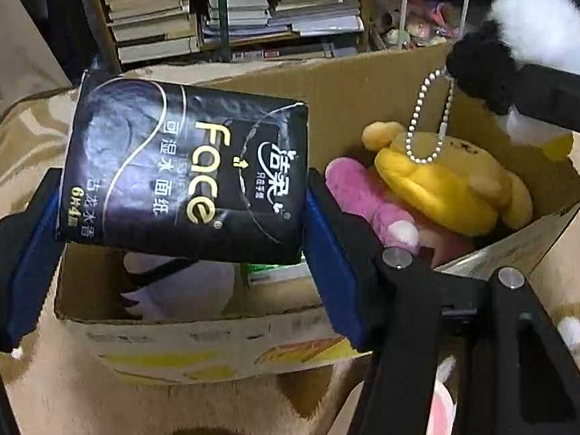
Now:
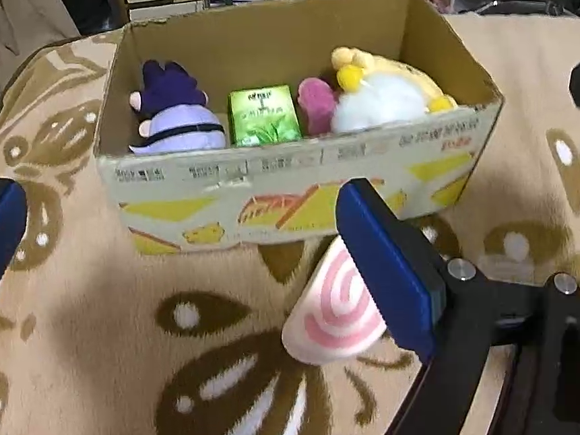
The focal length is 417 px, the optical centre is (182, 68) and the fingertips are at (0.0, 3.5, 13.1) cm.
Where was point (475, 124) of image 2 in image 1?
[555, 228]
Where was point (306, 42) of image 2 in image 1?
[330, 109]
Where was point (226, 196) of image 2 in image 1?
[238, 347]
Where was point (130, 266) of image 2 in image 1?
[120, 395]
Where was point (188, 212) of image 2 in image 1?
[190, 361]
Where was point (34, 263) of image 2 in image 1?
[9, 378]
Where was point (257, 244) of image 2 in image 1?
[276, 374]
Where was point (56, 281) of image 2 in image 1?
[36, 402]
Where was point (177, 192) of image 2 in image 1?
[173, 349]
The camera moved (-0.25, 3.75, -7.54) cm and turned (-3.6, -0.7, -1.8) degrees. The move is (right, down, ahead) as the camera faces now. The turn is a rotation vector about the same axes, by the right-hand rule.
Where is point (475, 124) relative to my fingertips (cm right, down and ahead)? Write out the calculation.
In image 1: (555, 228)
Lens distortion: too large to triangulate
Depth by eye ≈ 19.7 cm
Right of the camera ≈ 17.0 cm
Down from the camera ≈ 3.2 cm
From the fingertips = (right, down, depth) - fingertips = (17.0, 3.2, 19.7) - (0.0, 3.5, 13.1) = (17.0, -0.3, 6.6) cm
Would the fingertips close on that exact spot? no
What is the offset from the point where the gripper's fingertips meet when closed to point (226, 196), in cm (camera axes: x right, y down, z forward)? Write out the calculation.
In image 1: (238, 347)
Lens distortion: too large to triangulate
Depth by eye ≈ 22.7 cm
Right of the camera ≈ 2.5 cm
Down from the camera ≈ 7.2 cm
From the fingertips = (right, down, depth) - fingertips = (2.5, 7.2, 22.7) - (0.0, 3.5, 13.1) = (2.5, 3.7, 9.6) cm
Would the fingertips close on that exact spot? no
